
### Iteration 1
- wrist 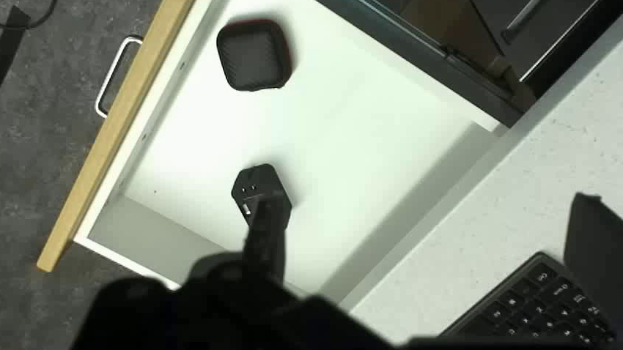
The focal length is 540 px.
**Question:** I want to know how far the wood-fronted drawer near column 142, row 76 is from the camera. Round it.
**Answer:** 19 inches

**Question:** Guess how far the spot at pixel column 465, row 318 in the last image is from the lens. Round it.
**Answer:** 23 inches

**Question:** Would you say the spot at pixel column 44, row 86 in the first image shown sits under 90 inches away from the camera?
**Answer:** yes


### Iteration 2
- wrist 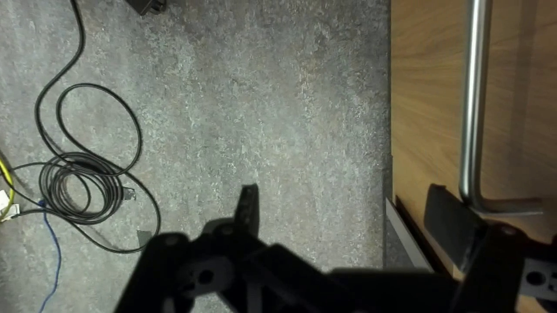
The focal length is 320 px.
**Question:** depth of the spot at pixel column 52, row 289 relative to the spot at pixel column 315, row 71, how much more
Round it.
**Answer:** 11 inches

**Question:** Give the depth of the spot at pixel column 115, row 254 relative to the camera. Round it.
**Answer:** 42 inches

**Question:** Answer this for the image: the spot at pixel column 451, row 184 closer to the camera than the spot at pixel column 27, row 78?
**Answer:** yes

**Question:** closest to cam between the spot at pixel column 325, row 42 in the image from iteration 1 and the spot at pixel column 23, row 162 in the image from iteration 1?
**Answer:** the spot at pixel column 325, row 42 in the image from iteration 1


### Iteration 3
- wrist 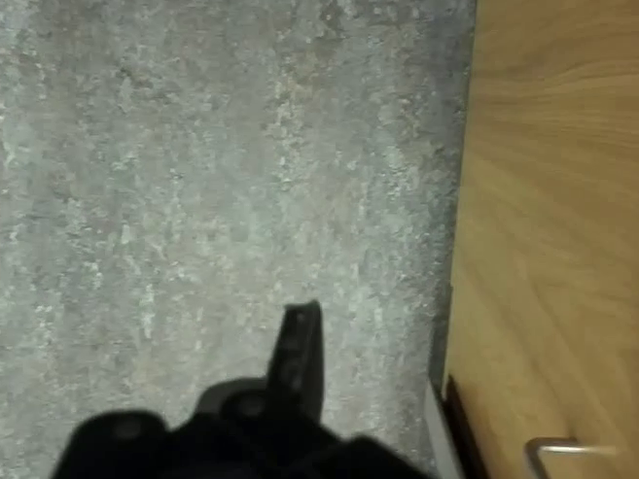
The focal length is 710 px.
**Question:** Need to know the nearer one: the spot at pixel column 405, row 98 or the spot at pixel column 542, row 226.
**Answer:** the spot at pixel column 542, row 226

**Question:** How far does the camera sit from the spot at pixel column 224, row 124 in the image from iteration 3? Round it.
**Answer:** 34 inches

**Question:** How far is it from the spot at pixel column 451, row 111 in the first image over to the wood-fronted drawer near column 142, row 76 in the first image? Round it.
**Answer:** 13 inches

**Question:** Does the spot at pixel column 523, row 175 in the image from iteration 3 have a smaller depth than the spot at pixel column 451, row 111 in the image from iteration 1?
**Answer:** yes

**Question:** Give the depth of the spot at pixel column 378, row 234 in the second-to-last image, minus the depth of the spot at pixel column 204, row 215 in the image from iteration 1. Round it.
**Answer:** 10 inches

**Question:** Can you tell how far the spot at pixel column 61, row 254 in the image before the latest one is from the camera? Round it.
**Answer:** 43 inches

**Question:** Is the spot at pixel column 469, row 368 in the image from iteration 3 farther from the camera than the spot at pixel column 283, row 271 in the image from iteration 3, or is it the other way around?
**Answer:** the spot at pixel column 283, row 271 in the image from iteration 3

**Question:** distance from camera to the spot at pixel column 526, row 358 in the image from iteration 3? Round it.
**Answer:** 19 inches

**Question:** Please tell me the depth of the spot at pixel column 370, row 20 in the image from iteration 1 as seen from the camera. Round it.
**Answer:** 20 inches

